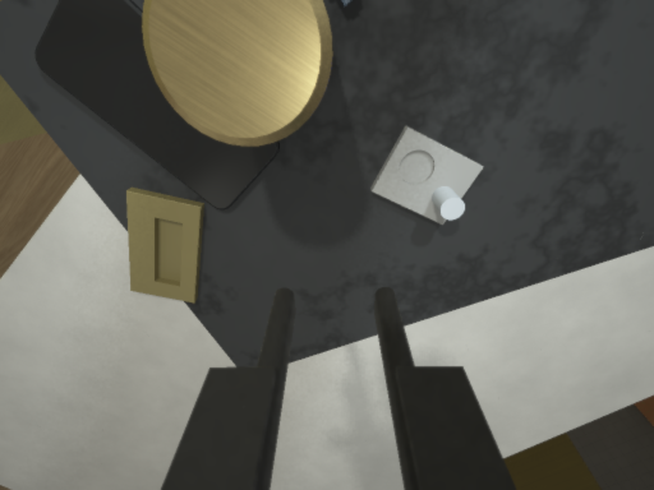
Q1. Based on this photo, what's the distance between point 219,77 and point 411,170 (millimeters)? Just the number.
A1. 168

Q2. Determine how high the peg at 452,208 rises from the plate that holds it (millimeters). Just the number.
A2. 24

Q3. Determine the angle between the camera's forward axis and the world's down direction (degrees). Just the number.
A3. 28

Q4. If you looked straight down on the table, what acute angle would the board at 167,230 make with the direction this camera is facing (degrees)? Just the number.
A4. 12

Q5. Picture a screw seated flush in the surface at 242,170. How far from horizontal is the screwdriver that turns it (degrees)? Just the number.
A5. 90

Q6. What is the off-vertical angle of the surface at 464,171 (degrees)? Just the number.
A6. 90

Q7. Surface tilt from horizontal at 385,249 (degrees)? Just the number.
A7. 0

